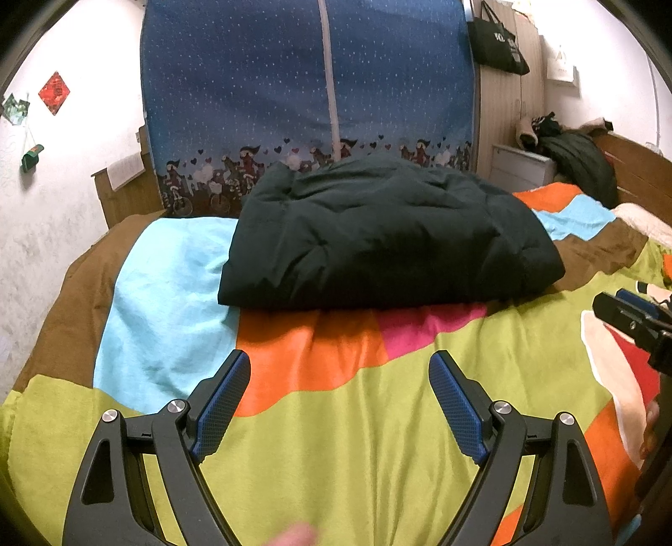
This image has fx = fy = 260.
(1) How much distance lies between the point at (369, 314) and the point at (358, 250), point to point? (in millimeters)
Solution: Close to 87 millimeters.
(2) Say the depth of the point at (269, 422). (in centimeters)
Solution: The depth is 20.4 centimeters.
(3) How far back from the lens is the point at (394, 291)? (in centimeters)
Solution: It's 30.9 centimeters away.
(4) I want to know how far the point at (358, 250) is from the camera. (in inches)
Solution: It's 11.4 inches away.
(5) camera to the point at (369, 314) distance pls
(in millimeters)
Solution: Its depth is about 325 millimeters.
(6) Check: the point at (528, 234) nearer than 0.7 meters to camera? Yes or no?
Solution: Yes
